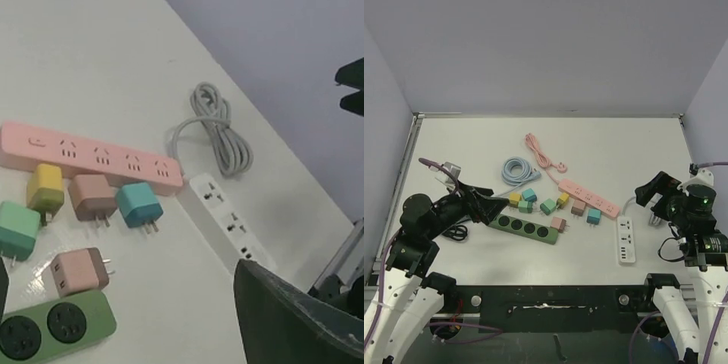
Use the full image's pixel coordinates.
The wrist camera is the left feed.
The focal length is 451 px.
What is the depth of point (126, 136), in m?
0.600
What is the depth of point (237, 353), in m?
0.511
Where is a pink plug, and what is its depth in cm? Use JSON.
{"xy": [79, 271], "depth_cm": 42.8}
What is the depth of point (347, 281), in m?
0.692
